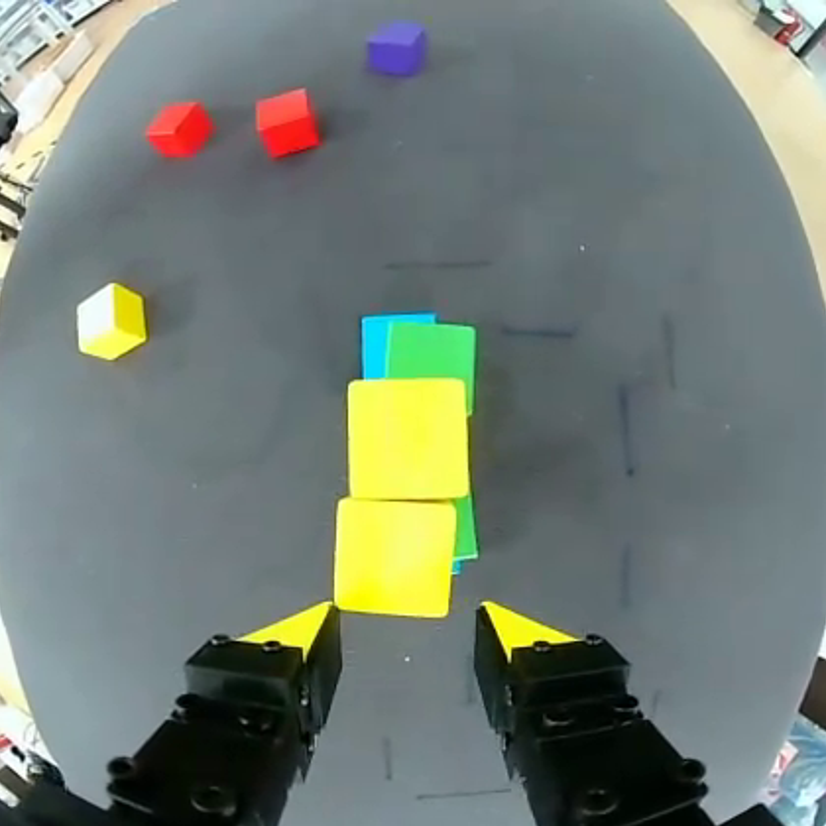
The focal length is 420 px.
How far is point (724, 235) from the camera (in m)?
0.186
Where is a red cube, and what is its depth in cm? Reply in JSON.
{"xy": [284, 117], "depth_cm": 16.3}
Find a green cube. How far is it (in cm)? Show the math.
Location: (423, 353)
Edges: (389, 365), (475, 369)
Size in the image = √((475 − 389)² + (369 − 365)²) = 86 px
Real size ≈ 2.8 cm
Depth = focal length × real size ÷ size in the image = 420 × 2.8 ÷ 86 = 13.7 cm
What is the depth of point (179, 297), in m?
0.193
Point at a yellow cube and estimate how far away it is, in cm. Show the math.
Location: (394, 545)
Edges: (337, 555), (451, 560)
Size in the image = √((451 − 337)² + (560 − 555)²) = 114 px
Real size ≈ 2.9 cm
Depth = focal length × real size ÷ size in the image = 420 × 2.9 ÷ 114 = 10.7 cm
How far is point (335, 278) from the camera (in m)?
0.191
